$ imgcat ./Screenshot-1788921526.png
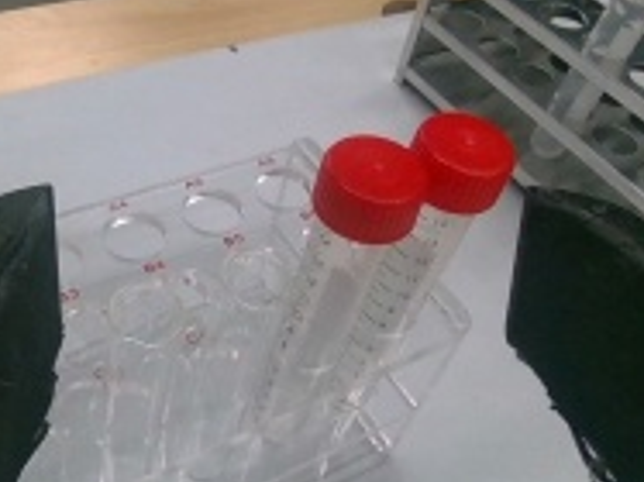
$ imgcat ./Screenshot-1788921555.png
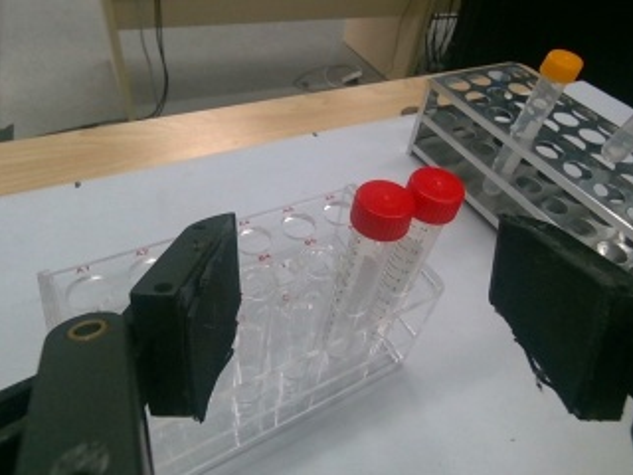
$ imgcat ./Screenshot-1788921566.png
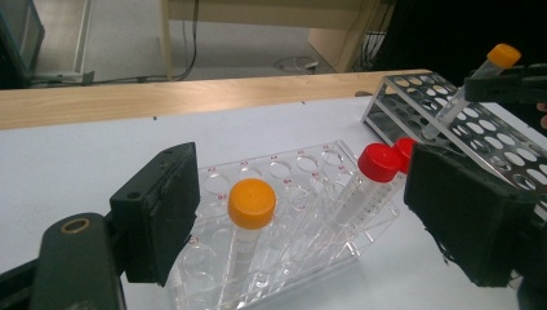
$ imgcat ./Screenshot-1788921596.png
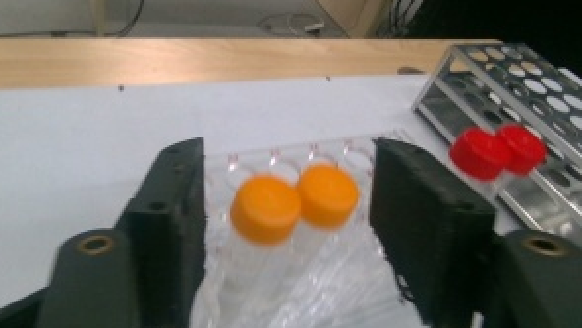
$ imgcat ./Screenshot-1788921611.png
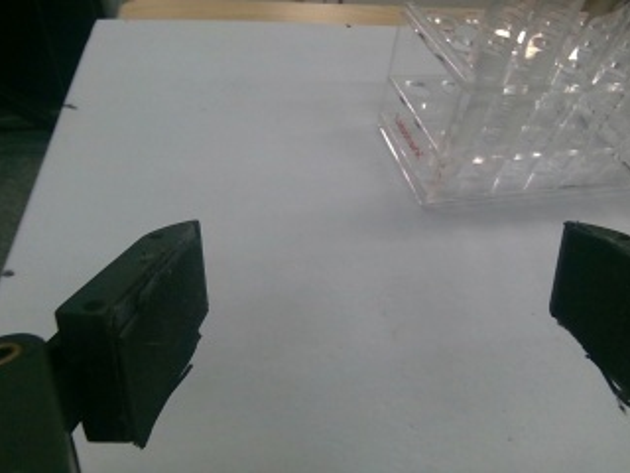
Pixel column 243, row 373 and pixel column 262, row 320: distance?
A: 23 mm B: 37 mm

A

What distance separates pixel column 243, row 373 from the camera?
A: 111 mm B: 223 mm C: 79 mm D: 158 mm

D

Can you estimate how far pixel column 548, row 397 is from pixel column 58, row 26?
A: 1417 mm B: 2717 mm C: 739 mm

A

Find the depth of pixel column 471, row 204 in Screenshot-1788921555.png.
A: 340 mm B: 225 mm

A

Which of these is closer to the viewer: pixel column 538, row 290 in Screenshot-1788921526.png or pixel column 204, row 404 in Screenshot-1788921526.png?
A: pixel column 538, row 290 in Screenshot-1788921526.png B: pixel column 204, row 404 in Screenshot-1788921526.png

A

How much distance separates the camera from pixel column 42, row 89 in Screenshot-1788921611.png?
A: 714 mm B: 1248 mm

B

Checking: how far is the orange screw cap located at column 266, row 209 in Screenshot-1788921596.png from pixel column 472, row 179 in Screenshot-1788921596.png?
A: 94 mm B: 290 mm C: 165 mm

A

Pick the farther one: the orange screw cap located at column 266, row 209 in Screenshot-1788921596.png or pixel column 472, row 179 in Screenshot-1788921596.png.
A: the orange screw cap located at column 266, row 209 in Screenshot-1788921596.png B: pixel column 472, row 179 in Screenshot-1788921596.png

B

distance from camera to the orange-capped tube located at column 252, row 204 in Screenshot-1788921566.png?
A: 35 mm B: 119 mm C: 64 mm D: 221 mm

B

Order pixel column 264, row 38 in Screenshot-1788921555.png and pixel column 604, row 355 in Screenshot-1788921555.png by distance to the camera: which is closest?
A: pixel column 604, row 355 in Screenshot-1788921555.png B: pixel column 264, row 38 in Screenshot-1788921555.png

A

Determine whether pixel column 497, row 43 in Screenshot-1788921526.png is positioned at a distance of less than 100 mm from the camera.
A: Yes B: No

B

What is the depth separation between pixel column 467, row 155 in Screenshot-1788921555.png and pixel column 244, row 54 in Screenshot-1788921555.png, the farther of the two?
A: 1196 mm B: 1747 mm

B

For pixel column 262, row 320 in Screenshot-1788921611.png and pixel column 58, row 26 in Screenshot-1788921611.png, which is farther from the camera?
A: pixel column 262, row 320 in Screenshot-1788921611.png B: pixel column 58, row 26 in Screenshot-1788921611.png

B

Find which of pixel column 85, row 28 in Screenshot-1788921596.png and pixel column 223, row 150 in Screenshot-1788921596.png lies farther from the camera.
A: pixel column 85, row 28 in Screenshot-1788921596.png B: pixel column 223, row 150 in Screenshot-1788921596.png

A

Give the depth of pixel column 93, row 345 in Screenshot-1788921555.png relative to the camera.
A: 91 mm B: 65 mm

B

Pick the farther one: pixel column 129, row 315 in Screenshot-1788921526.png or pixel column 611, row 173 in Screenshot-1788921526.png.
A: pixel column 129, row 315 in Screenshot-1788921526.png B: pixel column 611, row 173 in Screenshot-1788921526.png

B

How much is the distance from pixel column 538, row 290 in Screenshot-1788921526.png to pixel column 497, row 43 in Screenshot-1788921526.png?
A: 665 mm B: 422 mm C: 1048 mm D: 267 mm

D

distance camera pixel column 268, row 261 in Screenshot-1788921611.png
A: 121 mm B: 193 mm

B

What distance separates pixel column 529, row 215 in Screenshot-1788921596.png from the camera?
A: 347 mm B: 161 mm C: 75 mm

A

